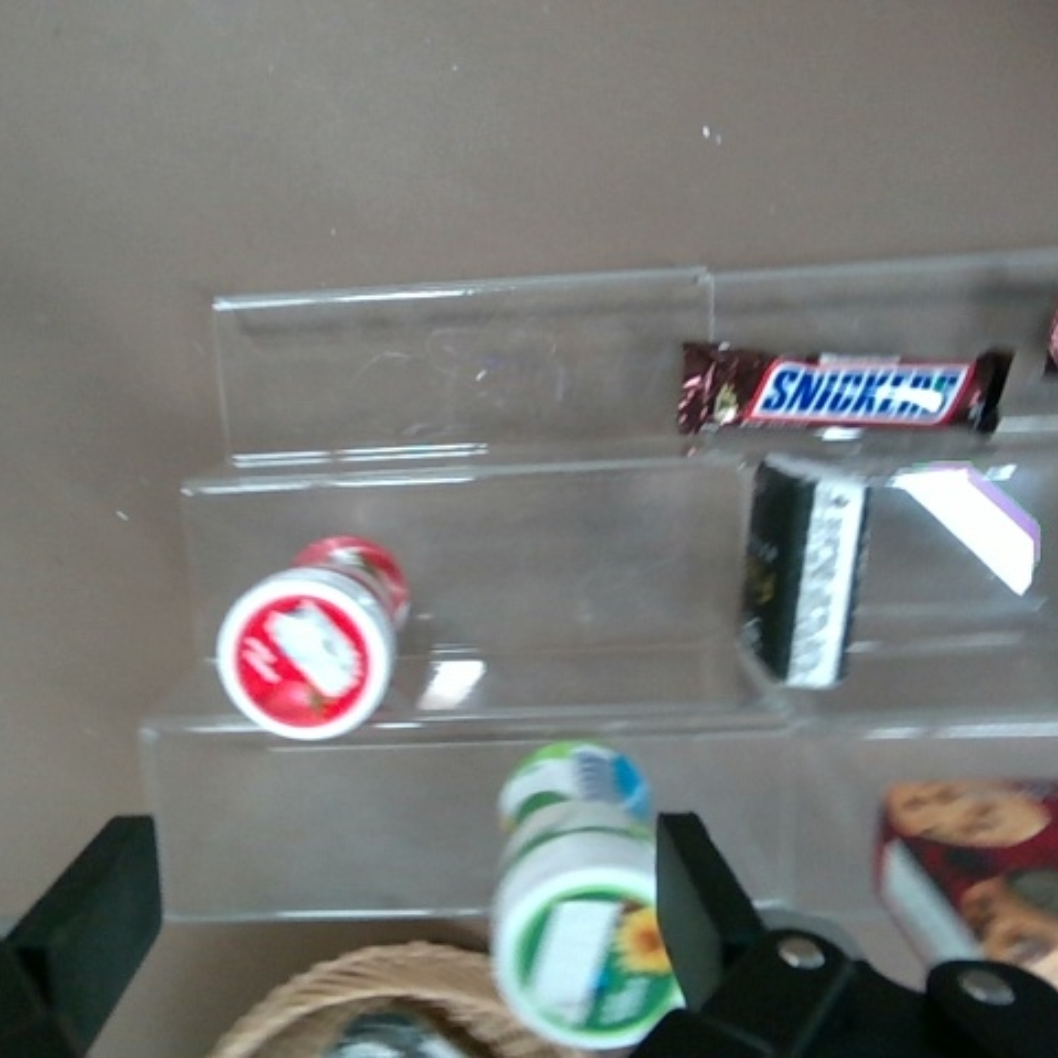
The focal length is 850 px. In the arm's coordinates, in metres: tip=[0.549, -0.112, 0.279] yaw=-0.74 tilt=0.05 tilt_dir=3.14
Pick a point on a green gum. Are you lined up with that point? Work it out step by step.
Green gum: at (583, 918)
Spot straight below the gripper: (469, 543)
Error right in the picture ≈ 0.037 m
Error up in the picture ≈ -0.055 m
Picture right, in the arm's axes = (cos(yaw), sin(yaw)) = (cos(-0.74), sin(-0.74)) = (0.738, -0.674)
Picture up, in the arm's axes = (-sin(yaw), cos(yaw)) = (0.674, 0.738)
Move = error right * picture right + error up * picture up = 0.037 * (0.738, -0.674) + (-0.055) * (0.674, 0.738) = (-0.010, -0.066) m
Goal = tip + move = (0.549, -0.112) + (-0.010, -0.066) = (0.539, -0.178) m
Length of the move = sqrt((-0.010)^2 + (-0.066)^2) = 0.067 m
Lined up (within 0.02 m)? 0.067 >= 0.02, so no
